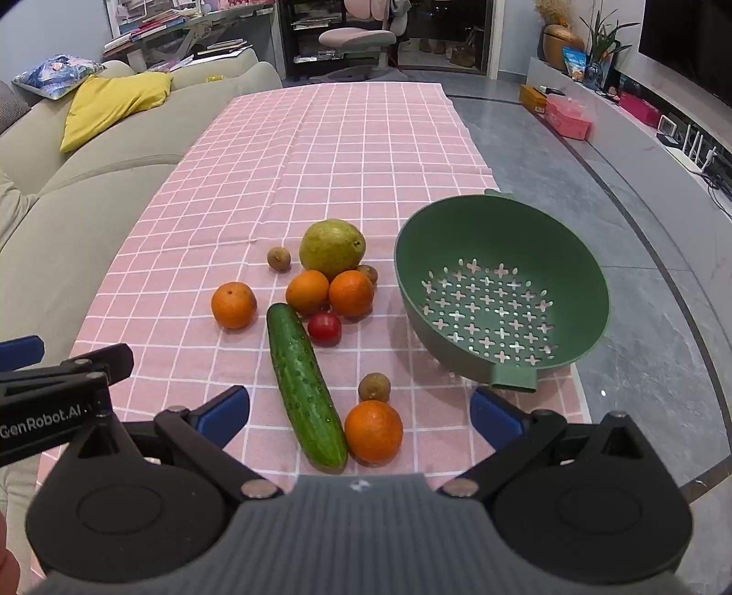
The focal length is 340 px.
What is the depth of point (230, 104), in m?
0.83
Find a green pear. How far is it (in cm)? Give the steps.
Position in the image: (333, 247)
Edges: (303, 235), (361, 260)
Size in the image = √((361 − 303)² + (260 − 235)²) = 63 px
Real size ≈ 6.4 cm
Distance = focal length × real size / size in the image = 340 × 6.4 / 63 = 34.5 cm
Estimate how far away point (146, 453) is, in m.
0.08
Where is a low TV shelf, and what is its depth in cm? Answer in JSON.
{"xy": [621, 143], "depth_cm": 123.8}
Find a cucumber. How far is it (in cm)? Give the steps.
Position in the image: (304, 387)
Edges: (281, 398), (325, 381)
Size in the image = √((325 − 281)² + (398 − 381)²) = 47 px
Real size ≈ 3.8 cm
Distance = focal length × real size / size in the image = 340 × 3.8 / 47 = 27.5 cm
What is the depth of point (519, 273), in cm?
35.7
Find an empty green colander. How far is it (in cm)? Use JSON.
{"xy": [503, 256], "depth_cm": 36.1}
